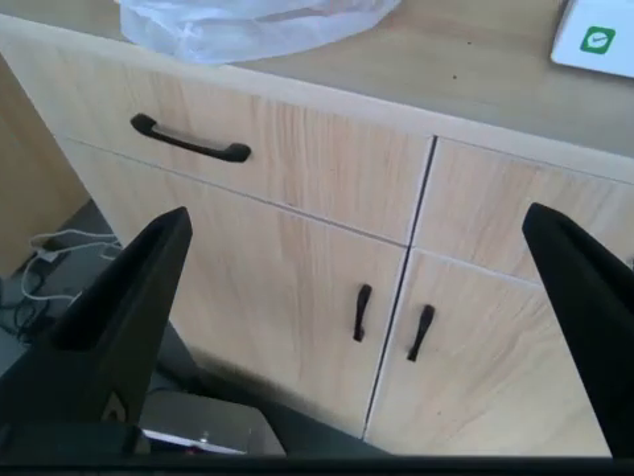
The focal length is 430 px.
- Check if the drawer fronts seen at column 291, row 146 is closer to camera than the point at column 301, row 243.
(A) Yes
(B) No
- A
